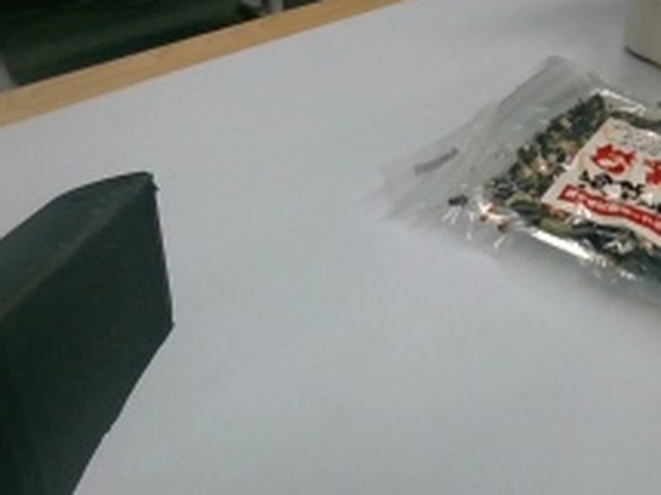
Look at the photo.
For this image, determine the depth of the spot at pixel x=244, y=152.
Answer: The depth is 38.3 centimeters.
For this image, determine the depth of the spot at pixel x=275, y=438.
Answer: The depth is 24.9 centimeters.
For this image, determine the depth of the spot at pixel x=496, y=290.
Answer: The depth is 29.9 centimeters.
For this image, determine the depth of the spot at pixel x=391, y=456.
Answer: The depth is 24.1 centimeters.
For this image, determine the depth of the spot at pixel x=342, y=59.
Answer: The depth is 46.5 centimeters.
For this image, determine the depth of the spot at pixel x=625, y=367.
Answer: The depth is 26.4 centimeters.
